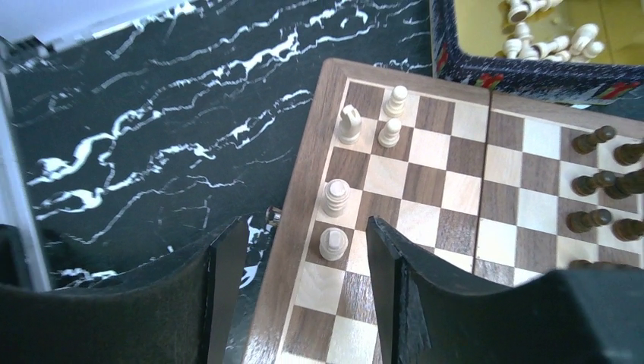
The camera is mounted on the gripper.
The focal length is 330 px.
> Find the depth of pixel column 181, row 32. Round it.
about 32 centimetres
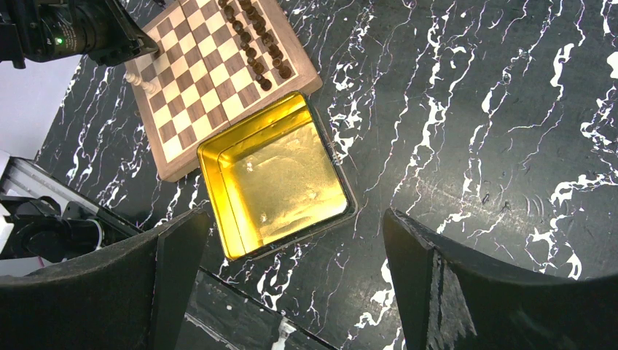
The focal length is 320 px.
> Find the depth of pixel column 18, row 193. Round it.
about 65 centimetres
